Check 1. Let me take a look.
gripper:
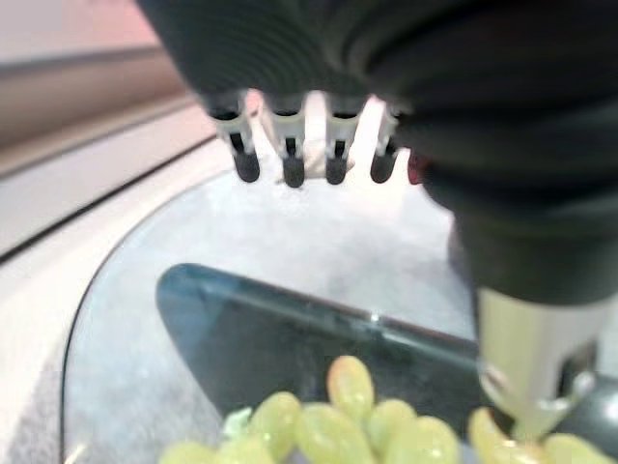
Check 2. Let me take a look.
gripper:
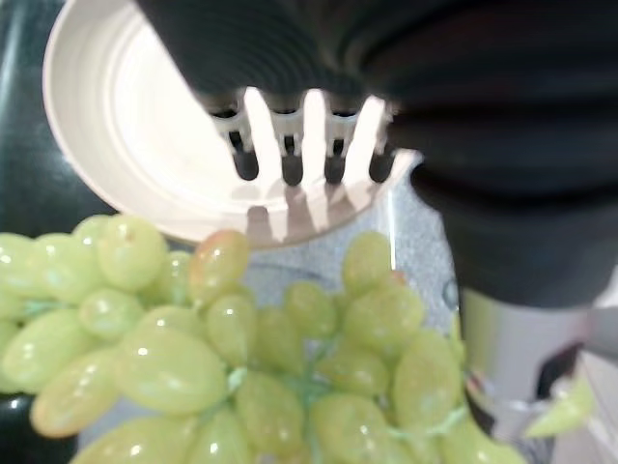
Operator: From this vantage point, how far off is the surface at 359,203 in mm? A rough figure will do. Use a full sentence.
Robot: Seen from the camera, the surface at 359,203 lies at a depth of 168 mm.
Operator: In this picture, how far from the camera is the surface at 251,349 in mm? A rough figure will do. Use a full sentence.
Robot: The picture puts the surface at 251,349 at a depth of 118 mm.
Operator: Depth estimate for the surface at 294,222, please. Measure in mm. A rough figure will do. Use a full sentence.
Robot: The camera sees the surface at 294,222 at a depth of 168 mm.
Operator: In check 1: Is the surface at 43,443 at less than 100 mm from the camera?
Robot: No
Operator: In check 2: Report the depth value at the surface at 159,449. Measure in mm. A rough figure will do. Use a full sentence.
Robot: Looking through the camera, the surface at 159,449 is about 98 mm away.
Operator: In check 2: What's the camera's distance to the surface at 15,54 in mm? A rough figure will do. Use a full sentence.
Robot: Along the camera's viewing axis, the surface at 15,54 is 208 mm out.
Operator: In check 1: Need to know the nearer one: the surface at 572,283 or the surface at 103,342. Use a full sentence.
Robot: Comparing the surface at 572,283 and the surface at 103,342, the smaller distance from the camera belongs to the surface at 572,283.
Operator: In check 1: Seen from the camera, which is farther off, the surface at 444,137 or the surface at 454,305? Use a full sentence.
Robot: Looking at the surface at 444,137 and the surface at 454,305, the one further back is the surface at 454,305.
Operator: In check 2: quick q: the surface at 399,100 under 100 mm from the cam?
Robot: Yes
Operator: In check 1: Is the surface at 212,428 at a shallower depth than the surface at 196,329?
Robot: Yes
